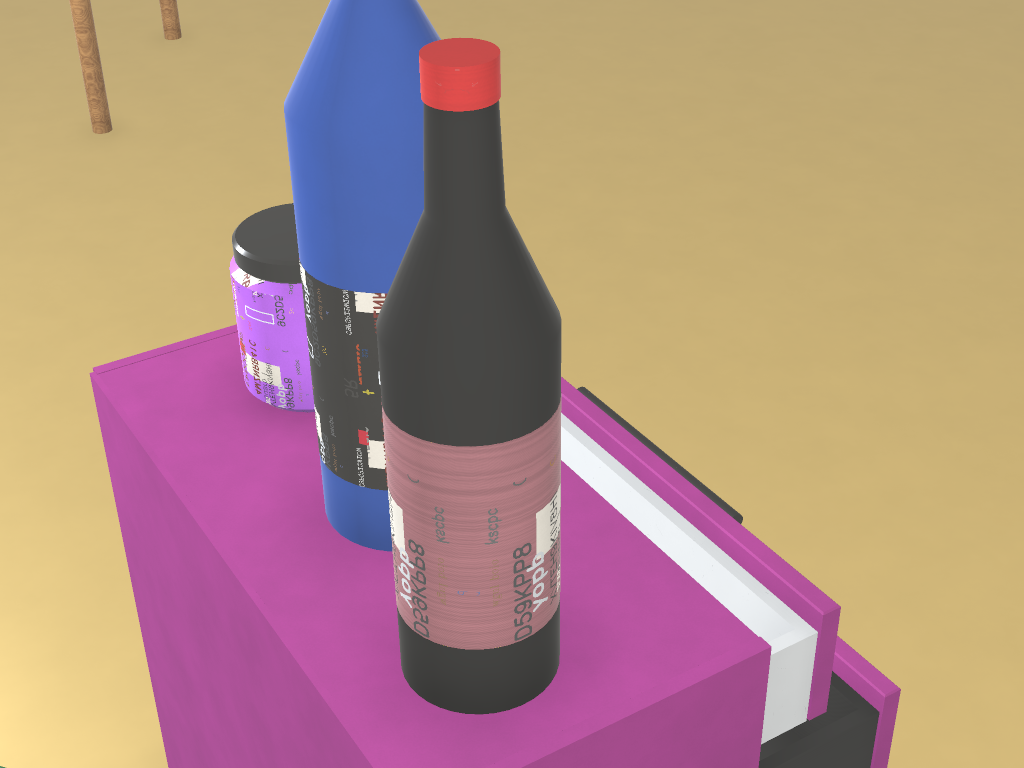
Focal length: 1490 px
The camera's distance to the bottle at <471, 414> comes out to 591 millimeters.
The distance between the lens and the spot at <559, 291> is 1734 millimeters.
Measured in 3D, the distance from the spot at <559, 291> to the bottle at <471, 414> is 1151 millimeters.
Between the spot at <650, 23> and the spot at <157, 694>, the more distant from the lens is the spot at <650, 23>.
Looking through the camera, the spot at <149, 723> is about 1170 millimeters away.
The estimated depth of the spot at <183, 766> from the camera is 1065 millimeters.
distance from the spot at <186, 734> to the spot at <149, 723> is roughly 167 millimeters
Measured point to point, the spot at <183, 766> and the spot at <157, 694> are 54 millimeters apart.
